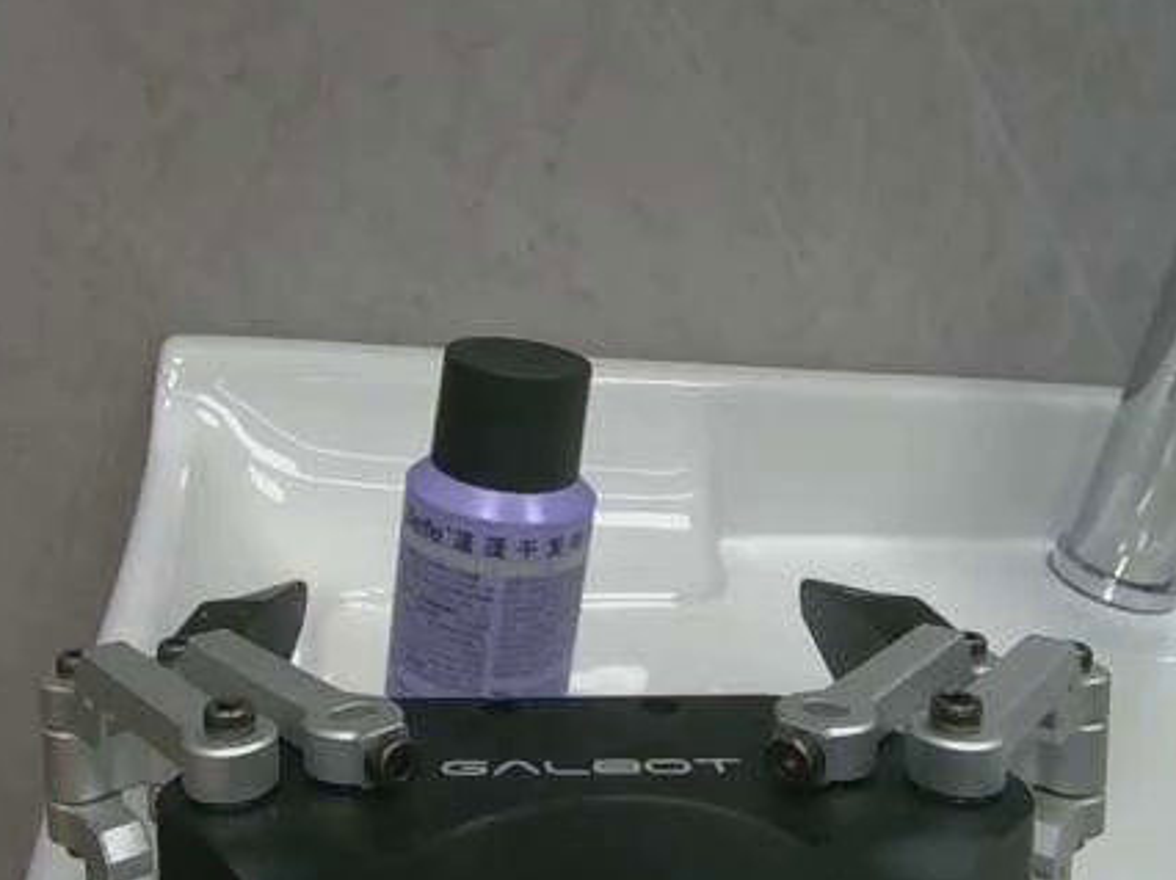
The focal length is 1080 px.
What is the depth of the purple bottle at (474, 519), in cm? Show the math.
True size ~ 4.1 cm
Edges: (405, 513), (589, 531)
Size in the image = sqrt((589 - 405)**2 + (531 - 513)**2) = 185 px
Distance from the camera = focal length * true size / size in the image = 1080 * 4.1 / 185 = 23.9 cm
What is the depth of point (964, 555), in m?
0.46
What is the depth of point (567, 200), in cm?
42.4
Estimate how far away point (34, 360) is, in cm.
40.2
